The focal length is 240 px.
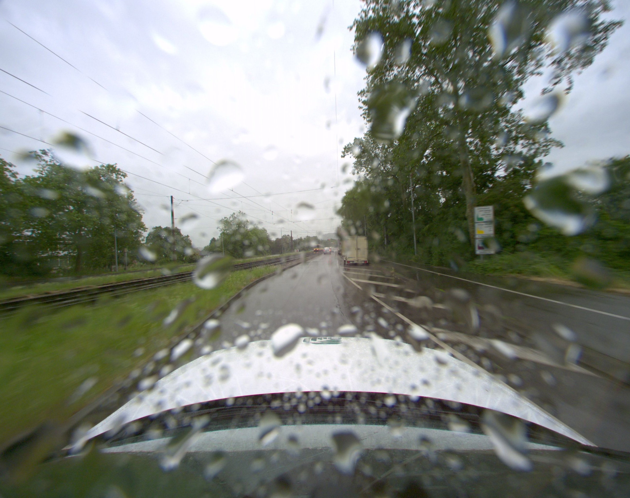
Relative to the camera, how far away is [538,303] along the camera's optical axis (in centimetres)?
1001

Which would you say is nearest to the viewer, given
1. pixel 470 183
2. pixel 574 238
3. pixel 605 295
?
pixel 605 295

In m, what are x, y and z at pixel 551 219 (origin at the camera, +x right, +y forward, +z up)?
(10.32, 10.48, 1.23)

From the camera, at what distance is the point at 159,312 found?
446 cm

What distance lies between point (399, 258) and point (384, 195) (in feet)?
31.3

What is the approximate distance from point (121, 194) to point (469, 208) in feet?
113

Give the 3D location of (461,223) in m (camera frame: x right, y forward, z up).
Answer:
(7.02, 11.67, 1.17)

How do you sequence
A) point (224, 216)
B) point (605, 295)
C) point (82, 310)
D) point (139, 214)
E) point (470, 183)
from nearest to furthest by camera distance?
point (82, 310), point (605, 295), point (470, 183), point (139, 214), point (224, 216)

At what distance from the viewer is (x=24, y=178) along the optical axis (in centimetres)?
2454

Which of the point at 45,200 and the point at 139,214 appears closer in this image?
the point at 45,200

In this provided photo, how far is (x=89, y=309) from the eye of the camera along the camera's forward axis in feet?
15.3

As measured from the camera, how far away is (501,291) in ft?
35.3

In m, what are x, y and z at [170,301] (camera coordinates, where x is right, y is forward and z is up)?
(-3.34, 5.30, -1.20)

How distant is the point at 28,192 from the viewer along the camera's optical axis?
19102 millimetres

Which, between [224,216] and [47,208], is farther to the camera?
[224,216]

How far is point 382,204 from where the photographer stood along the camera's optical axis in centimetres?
3096

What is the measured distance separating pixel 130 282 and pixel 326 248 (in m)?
48.3

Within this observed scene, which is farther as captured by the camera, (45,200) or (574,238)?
(45,200)

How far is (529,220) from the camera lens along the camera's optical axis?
35.2ft

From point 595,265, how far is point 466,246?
426 centimetres

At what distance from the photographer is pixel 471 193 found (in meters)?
11.4

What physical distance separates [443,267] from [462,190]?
3861 mm

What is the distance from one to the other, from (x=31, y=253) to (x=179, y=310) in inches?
1279
